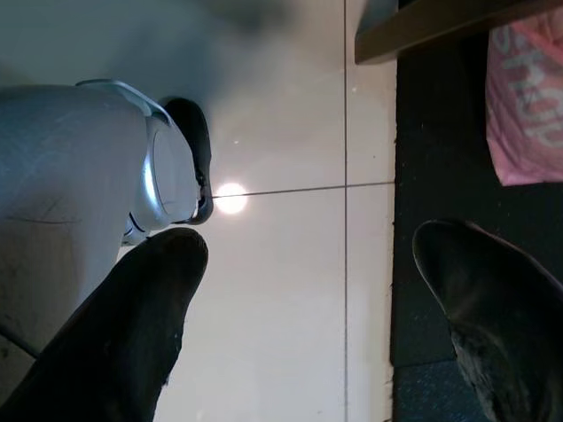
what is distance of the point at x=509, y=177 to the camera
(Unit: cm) 59.4 cm
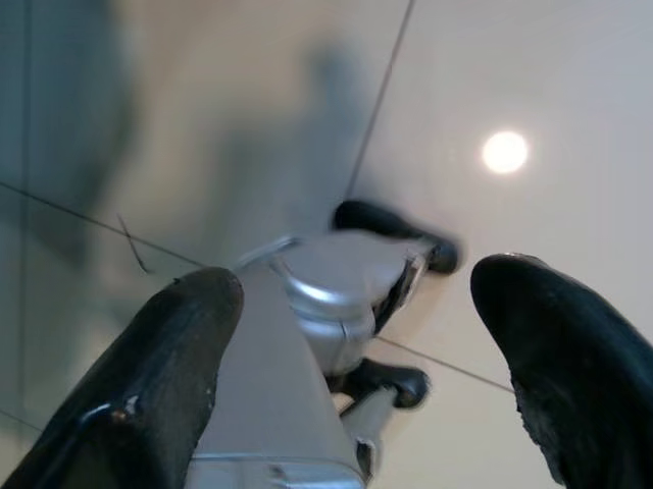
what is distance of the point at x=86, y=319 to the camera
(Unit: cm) 82.6 cm
